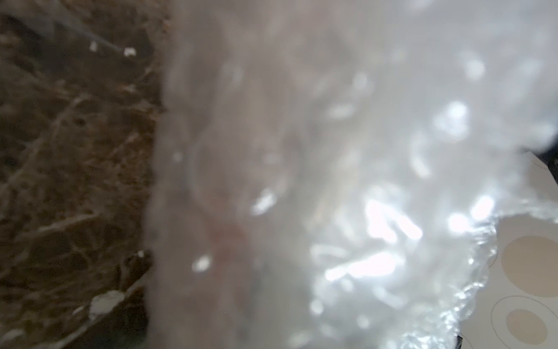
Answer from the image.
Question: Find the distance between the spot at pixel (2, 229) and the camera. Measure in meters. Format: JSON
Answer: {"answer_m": 0.063}

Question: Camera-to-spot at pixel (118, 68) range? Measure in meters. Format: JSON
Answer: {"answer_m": 0.076}

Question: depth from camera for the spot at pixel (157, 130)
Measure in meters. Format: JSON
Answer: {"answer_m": 0.087}

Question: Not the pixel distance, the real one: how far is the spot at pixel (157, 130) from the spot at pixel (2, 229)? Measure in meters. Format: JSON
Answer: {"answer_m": 0.044}

